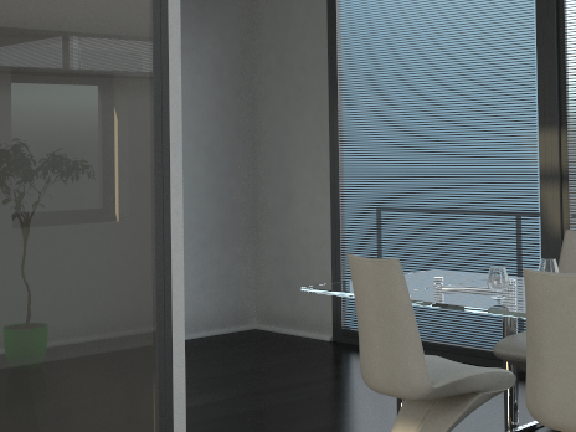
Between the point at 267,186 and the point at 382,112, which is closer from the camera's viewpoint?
the point at 382,112

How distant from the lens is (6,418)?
345 cm

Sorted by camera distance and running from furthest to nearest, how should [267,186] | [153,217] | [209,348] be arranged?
[267,186] → [209,348] → [153,217]

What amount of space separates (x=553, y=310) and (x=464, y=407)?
88 cm

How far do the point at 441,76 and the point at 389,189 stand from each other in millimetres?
909

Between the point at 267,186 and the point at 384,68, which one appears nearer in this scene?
the point at 384,68

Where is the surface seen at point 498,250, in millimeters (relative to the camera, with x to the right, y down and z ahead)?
(1330, 216, 6932)

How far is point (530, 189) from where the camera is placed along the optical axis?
6.71 m

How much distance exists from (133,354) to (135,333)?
0.07 meters

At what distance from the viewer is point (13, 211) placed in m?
3.43

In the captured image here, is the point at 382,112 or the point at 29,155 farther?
the point at 382,112

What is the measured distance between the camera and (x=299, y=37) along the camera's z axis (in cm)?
828

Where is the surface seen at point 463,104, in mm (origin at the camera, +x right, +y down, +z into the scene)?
(1145, -723, 7099)

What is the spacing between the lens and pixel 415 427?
460 centimetres

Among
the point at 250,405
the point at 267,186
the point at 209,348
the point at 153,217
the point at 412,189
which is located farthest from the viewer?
the point at 267,186

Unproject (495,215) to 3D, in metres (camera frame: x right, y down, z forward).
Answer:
(1.32, 0.00, 6.92)

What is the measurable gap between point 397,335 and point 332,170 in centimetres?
380

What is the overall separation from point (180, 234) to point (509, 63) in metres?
3.59

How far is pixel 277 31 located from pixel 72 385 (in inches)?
209

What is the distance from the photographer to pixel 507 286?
15.5 ft

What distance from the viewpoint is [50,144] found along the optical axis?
11.5ft

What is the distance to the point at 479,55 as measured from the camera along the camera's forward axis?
6.97 meters

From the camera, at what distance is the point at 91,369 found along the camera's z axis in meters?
3.62
